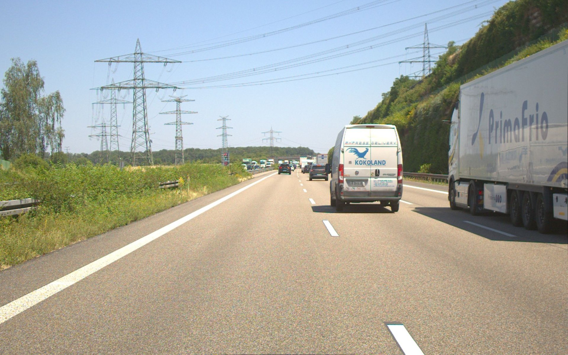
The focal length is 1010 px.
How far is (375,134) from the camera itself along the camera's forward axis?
30.1 m

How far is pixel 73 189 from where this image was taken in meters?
24.6

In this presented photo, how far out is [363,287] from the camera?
495 inches

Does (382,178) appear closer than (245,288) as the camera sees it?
No

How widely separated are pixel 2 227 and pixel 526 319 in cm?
1041

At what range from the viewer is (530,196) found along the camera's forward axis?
79.6 ft

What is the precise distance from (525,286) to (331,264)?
3.46m

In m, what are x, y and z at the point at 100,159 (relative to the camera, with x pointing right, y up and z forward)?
(-5.50, 0.43, 30.71)

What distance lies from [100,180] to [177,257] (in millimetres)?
12545

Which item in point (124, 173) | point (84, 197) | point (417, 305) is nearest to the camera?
point (417, 305)

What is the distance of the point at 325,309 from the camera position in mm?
10563

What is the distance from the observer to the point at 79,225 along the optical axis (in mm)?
20183

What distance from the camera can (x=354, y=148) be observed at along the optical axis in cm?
3003

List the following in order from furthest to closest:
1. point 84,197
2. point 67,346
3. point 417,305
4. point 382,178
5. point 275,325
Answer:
1. point 382,178
2. point 84,197
3. point 417,305
4. point 275,325
5. point 67,346

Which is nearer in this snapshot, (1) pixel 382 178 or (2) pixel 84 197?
(2) pixel 84 197

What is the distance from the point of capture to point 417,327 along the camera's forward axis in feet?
31.0

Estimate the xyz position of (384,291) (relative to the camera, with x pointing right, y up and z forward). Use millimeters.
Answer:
(1216, -1389, 12042)

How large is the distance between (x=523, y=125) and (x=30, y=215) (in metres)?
11.9

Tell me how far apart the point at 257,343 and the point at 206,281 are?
15.0 ft

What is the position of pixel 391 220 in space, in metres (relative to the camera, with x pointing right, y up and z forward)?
(2.91, -1.23, 27.03)

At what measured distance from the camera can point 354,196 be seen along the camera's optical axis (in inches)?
1177

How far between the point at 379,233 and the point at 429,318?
12187 millimetres

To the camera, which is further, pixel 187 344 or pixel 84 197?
pixel 84 197
